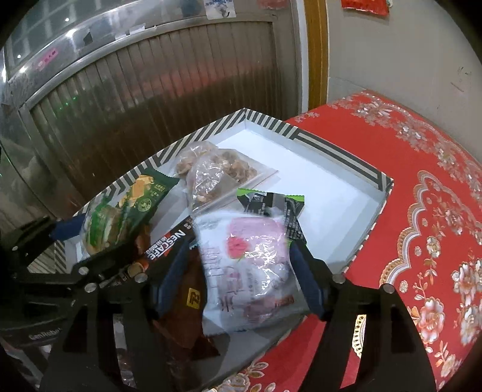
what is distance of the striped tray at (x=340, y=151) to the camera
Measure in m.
Around 0.171 m

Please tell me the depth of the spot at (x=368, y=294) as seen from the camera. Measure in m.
Around 0.061 m

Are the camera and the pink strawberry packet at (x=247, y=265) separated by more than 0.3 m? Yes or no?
No

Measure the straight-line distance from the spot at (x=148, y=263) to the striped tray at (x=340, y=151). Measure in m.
Around 0.212 m

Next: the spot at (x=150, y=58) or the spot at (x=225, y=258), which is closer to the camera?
The spot at (x=225, y=258)

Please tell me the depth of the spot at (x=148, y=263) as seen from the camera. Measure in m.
Around 0.131 m

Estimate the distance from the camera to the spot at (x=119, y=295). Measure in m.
Around 0.061 m

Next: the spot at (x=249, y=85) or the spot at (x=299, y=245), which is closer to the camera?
The spot at (x=299, y=245)

